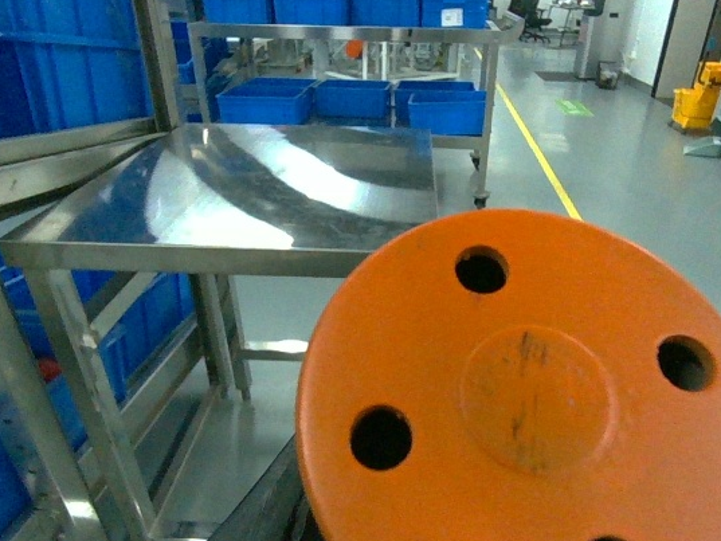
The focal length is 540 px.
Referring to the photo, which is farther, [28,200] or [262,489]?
[28,200]

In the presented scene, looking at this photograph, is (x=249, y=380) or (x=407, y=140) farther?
(x=249, y=380)

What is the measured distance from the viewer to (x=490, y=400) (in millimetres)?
73

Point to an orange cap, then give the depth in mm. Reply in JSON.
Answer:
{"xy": [539, 404], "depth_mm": 71}

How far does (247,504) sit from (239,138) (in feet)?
3.62

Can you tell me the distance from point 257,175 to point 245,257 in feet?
0.94

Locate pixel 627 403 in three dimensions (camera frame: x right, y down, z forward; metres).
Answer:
(0.037, 0.018, 0.072)

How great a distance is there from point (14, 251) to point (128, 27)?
632mm

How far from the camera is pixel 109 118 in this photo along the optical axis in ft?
3.56

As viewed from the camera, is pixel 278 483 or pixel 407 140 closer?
pixel 278 483

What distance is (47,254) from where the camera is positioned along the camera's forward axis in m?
0.68

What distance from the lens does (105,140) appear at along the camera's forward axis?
100.9cm

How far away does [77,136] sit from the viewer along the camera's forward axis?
36.57 inches

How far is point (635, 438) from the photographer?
70 mm

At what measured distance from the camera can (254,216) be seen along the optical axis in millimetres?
759

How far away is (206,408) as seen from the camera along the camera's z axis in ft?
4.72

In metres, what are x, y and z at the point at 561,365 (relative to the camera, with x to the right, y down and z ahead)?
(0.029, 0.014, 0.075)

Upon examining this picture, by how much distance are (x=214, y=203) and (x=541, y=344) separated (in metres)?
0.77
